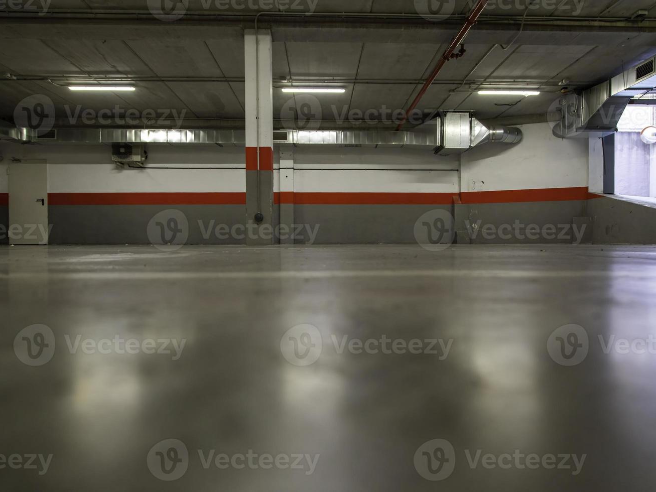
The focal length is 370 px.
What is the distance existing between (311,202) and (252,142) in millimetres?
5378

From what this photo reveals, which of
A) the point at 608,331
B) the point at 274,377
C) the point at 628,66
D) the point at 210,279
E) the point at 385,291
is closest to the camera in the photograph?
the point at 274,377

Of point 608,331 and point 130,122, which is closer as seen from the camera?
point 608,331

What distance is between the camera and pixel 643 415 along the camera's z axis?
0.37 meters

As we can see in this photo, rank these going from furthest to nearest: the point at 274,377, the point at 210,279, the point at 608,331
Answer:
the point at 210,279 → the point at 608,331 → the point at 274,377

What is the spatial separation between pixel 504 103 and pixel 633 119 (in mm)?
7830

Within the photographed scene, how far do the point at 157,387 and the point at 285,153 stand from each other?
10861 millimetres

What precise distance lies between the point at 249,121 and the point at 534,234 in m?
8.14

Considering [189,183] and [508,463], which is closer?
[508,463]

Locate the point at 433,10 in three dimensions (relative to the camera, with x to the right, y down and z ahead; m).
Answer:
(1.55, -3.43, 5.43)

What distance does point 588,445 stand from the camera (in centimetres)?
33

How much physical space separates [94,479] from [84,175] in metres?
12.9

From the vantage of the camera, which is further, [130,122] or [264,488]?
[130,122]

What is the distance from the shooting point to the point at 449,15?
5.48m

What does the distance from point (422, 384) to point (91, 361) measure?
46 cm

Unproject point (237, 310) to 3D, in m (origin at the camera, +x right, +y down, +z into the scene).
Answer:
(-0.21, 0.15, 0.89)

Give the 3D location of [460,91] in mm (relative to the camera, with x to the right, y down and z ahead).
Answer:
(2936, -3439, 8259)

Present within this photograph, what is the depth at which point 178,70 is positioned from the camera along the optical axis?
7301 mm

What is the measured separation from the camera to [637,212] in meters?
8.04

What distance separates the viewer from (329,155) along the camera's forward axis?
11.0 m

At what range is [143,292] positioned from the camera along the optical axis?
45.5 inches

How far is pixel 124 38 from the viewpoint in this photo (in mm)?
5877

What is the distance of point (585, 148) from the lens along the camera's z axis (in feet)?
31.2
